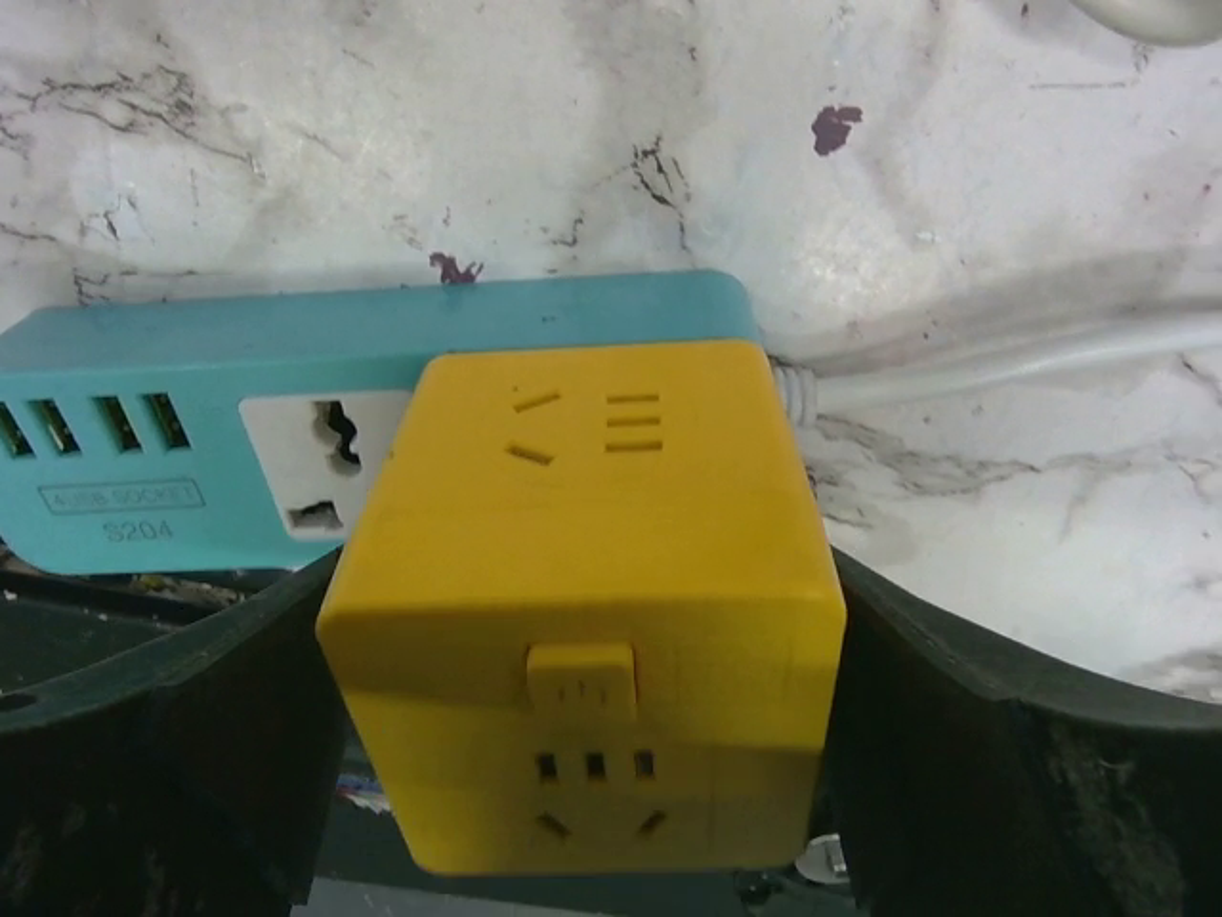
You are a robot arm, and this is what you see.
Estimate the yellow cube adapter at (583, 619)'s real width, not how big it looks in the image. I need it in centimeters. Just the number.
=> 5.8
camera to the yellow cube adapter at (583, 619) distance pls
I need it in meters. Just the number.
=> 0.082
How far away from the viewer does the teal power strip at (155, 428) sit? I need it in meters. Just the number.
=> 0.141
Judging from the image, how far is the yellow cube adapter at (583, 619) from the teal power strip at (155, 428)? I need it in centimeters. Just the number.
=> 10.5
